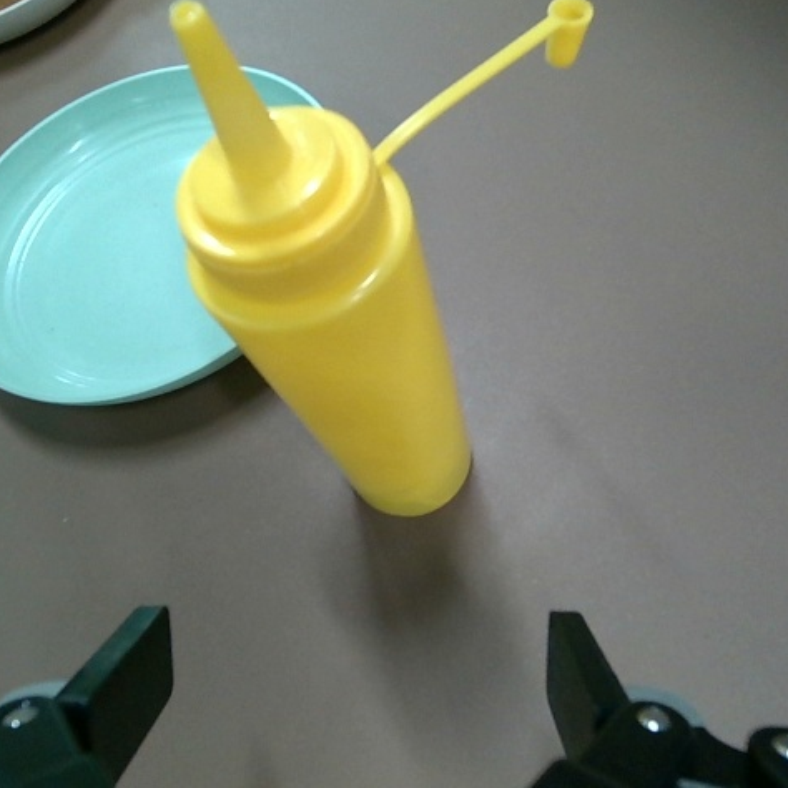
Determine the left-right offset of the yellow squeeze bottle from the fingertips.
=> left: 0.3 inches
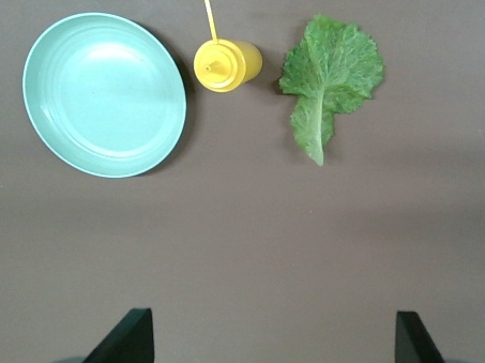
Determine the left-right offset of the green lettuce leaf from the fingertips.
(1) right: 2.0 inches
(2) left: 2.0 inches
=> (1) right: 2.0 inches
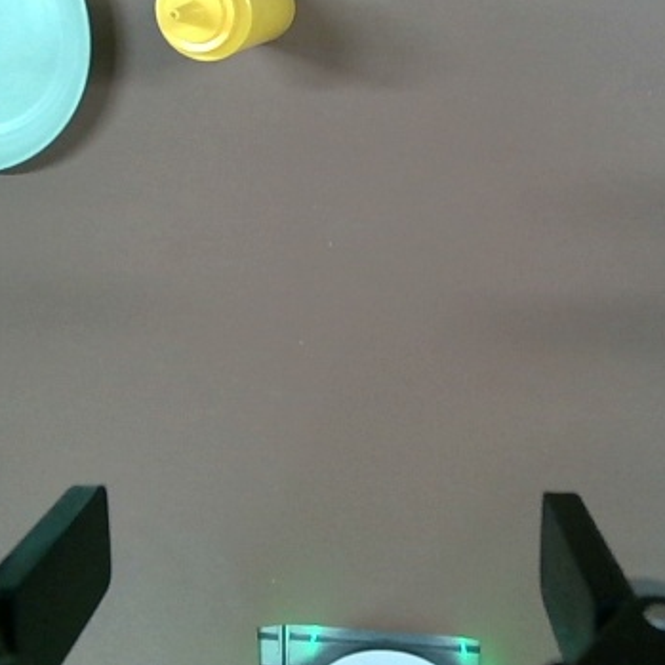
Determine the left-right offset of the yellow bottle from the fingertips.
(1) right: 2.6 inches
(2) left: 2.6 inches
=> (2) left: 2.6 inches
